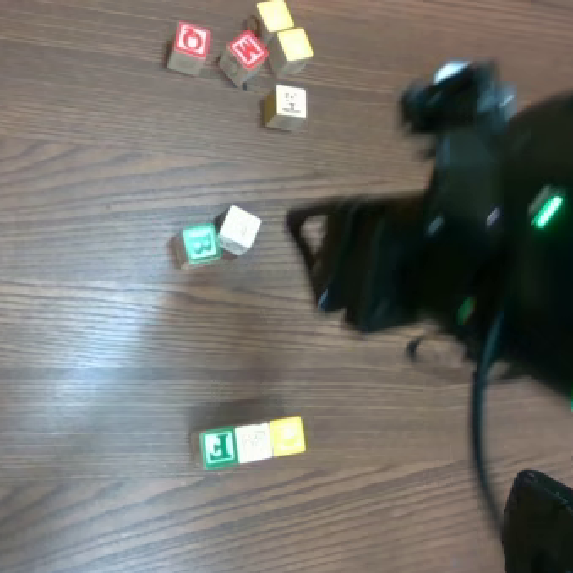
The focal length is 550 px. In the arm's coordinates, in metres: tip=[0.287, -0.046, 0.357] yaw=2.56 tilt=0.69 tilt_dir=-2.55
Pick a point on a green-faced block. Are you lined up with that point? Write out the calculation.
Green-faced block: pixel (218, 438)
Where the gripper would land if lowered vertically: (65, 418)
Gap right in the picture: about 0.119 m
Gap up in the picture: about -0.014 m
Picture right, in the arm's axes = (cos(yaw), sin(yaw)) = (cos(2.56), sin(2.56)) = (-0.836, 0.549)
Picture up, in the arm's axes = (-sin(yaw), cos(yaw)) = (-0.549, -0.836)
Move = gap right * picture right + gap up * picture up = 0.119 * (-0.836, 0.549) + (-0.014) * (-0.549, -0.836) = (-0.092, 0.077) m
Goal = tip + move = (0.287, -0.046) + (-0.092, 0.077) = (0.195, 0.031) m
Length of the move = sqrt((-0.092)^2 + 0.077^2) = 0.120 m
Lined up (within 0.02 m)? 0.120 >= 0.02, so no
